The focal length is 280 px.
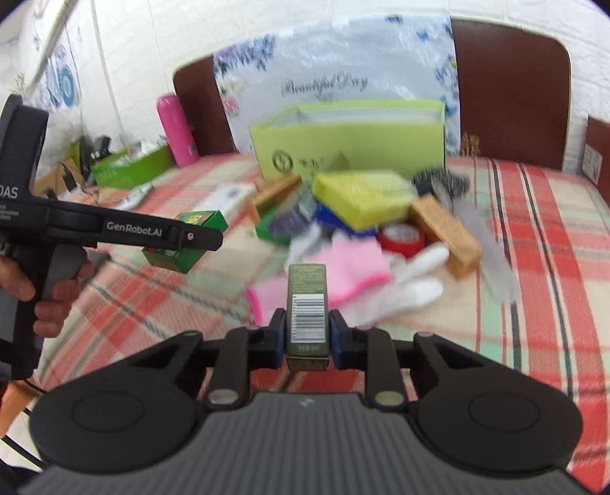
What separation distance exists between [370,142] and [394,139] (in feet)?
0.103

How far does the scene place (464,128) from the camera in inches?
15.50

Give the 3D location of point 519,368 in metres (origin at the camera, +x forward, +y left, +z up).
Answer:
(0.142, -0.150, -0.086)

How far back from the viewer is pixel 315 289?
0.447 ft

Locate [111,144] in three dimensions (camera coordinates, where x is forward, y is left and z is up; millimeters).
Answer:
(898, 788, 412)

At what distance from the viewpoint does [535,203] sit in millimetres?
274

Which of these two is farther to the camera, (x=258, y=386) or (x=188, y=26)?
(x=188, y=26)

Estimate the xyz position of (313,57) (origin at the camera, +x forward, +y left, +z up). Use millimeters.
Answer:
(428, -15, 340)

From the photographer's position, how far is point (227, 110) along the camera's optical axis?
0.571m

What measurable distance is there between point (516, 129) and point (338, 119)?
32.3 cm

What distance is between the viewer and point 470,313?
0.193 m

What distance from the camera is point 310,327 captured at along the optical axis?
0.400 feet

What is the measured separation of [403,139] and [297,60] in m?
0.287

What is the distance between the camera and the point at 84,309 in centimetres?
27.1

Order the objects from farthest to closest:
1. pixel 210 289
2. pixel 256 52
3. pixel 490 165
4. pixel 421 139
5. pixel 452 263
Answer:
pixel 256 52
pixel 490 165
pixel 421 139
pixel 210 289
pixel 452 263

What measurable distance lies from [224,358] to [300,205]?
198mm

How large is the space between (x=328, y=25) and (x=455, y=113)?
26.4 centimetres

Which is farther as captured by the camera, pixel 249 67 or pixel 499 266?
pixel 249 67

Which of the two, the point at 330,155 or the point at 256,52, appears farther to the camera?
the point at 256,52

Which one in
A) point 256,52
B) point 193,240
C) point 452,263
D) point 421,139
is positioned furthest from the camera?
point 256,52

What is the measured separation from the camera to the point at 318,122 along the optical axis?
503 millimetres

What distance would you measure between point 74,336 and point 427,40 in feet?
2.089

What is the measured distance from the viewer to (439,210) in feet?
0.793
